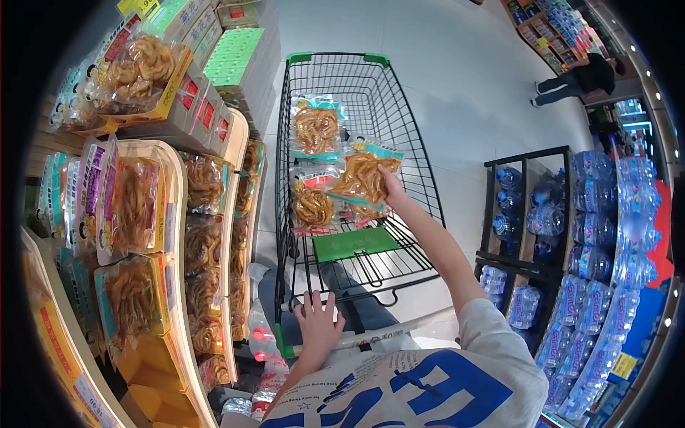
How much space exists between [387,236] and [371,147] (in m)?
0.305

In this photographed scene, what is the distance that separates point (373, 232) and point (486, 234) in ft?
4.938

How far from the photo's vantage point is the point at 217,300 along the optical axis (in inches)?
28.03

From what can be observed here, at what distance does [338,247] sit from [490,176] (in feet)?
6.002

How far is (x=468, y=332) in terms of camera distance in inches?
9.65

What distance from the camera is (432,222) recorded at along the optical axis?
468 millimetres

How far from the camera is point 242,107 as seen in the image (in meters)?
0.790

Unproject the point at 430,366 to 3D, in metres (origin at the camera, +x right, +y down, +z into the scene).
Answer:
(0.094, 0.175, 0.226)

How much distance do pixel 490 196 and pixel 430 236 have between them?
5.844ft

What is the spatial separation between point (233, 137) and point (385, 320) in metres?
0.835

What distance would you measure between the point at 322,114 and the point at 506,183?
174.3 cm

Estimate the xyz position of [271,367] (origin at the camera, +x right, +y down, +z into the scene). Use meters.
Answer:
(-0.549, 0.895, 1.127)

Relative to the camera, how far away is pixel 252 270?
1.173 m

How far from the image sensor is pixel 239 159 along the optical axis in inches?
28.13

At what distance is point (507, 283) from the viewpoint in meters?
1.405

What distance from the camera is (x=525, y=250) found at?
4.258 ft

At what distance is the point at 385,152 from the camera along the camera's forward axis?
645 millimetres

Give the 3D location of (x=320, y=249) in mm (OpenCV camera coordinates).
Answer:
(-110, 65, 679)
